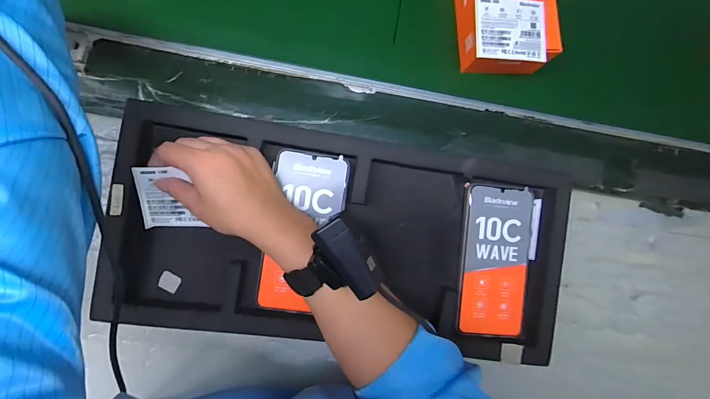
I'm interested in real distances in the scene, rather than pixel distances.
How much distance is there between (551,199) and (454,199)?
0.110 m

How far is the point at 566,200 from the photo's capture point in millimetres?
382

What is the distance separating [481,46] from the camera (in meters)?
0.370

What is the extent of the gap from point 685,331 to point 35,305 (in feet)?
2.017

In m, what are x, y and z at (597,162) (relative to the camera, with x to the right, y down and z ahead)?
(0.308, -0.047, 0.421)

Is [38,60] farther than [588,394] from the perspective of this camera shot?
No

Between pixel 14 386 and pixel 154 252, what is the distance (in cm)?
21.6

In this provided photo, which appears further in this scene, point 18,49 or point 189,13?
point 189,13

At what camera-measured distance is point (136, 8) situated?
44.6 cm

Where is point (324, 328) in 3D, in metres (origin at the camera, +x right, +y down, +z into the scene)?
(-0.028, 0.117, 0.302)

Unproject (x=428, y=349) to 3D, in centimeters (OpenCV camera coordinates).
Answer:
(6.6, 13.3, 29.5)

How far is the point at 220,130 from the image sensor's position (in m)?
0.342

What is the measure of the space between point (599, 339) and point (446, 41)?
0.452m

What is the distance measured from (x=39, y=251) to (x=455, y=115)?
1.295 feet

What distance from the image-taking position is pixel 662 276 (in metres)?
0.410

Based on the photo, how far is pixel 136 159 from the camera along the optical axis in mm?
328

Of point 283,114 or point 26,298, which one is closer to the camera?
point 26,298

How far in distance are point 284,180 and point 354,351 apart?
18.2 centimetres

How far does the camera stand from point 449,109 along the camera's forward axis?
410mm

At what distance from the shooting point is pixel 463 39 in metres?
0.416

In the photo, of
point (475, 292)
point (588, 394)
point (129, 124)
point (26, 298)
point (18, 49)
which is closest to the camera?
point (26, 298)

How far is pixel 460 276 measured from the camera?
0.376 m

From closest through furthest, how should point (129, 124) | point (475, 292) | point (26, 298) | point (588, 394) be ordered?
point (26, 298)
point (129, 124)
point (475, 292)
point (588, 394)
